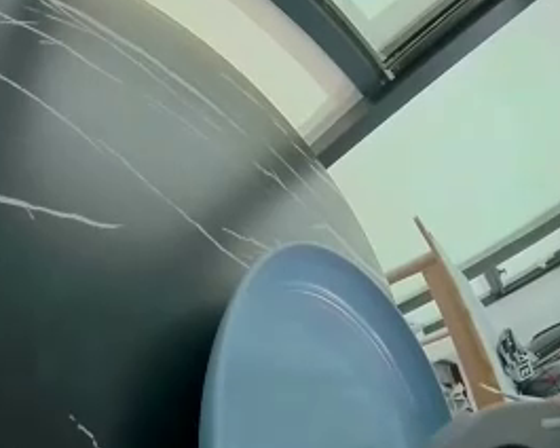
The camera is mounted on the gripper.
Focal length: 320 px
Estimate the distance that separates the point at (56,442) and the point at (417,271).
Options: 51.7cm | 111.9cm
111.9cm

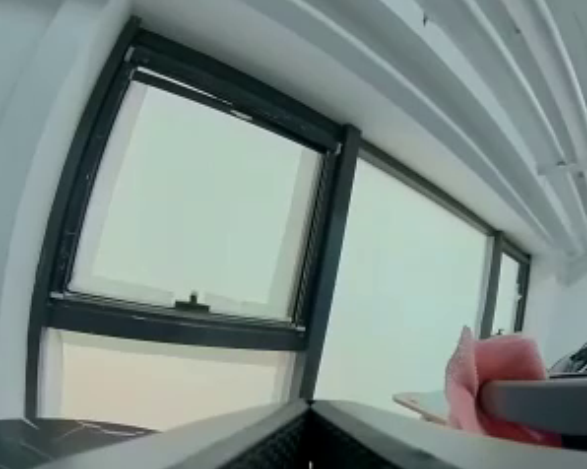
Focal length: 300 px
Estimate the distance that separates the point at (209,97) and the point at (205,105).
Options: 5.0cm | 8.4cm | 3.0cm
3.0cm

